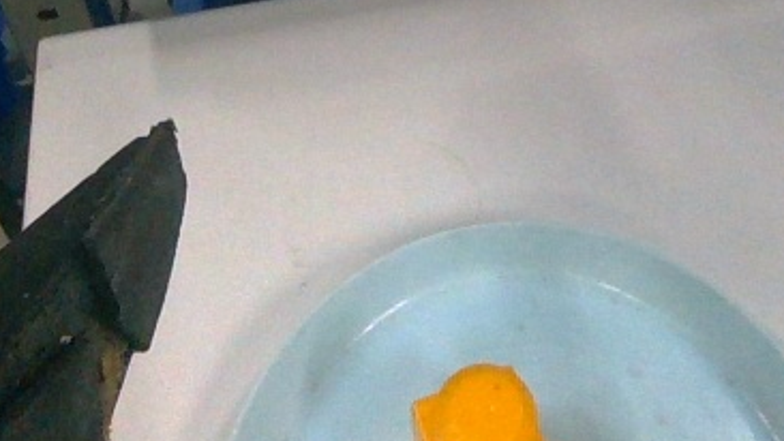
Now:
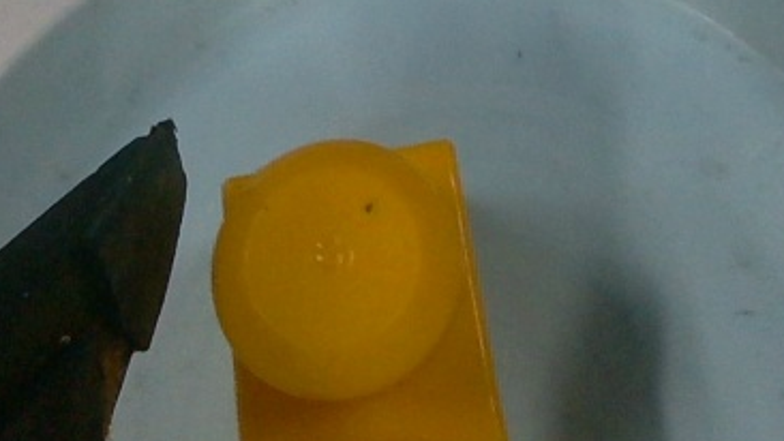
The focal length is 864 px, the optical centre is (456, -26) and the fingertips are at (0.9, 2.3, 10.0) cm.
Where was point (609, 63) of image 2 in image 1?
[570, 323]
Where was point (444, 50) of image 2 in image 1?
[480, 331]
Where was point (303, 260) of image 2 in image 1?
[476, 412]
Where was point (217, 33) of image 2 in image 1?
[355, 343]
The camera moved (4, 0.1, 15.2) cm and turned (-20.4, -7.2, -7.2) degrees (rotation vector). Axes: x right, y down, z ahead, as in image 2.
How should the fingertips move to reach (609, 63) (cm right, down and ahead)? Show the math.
In image 1: (570, 323)
Lens distortion: too large to triangulate
Depth ≈ 16.1 cm
Right of the camera = (x − centre x) × depth ÷ focal length = (609 − 456) × 16.1 ÷ 864 = 2.9 cm
Down from the camera = (y − centre y) × depth ÷ focal length = (63 − (-26)) × 16.1 ÷ 864 = 1.7 cm
From the fingertips = (right, down, depth) − fingertips = (2.9, 1.7, 16.1) − (0.9, 2.3, 10.0) = (2.0, -0.6, 6.1) cm
Is that point where the fingertips would close? no
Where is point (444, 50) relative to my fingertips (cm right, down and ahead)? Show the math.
In image 1: (480, 331)
Lens distortion: small
With the camera's turn undone = (480, 331) rotated by (20.4, 7.2, 7.2) degrees = (561, 14)
Shift in x = 561 − 444 = 117 px
Pixels from centre = 561 − 456 = 105 px
Depth = (focal length × move right − pixels from centre × move ahead) ÷ shift = (864 × 4 − 105 × 15.2) ÷ 117 = (3456 − 1596) ÷ 117 = 1860 ÷ 117 = 15.9 cm
Right of the camera = (x − centre x) × depth ÷ focal length = (444 − 456) × 15.9 ÷ 864 = -0.2 cm
Down from the camera = (y − centre y) × depth ÷ focal length = (50 − (-26)) × 15.9 ÷ 864 = 1.4 cm
From the fingertips = (right, down, depth) − fingertips = (-0.2, 1.4, 15.9) − (0.9, 2.3, 10.0) = (-1.1, -0.9, 5.9) cm
Is that point where the fingertips would close? no
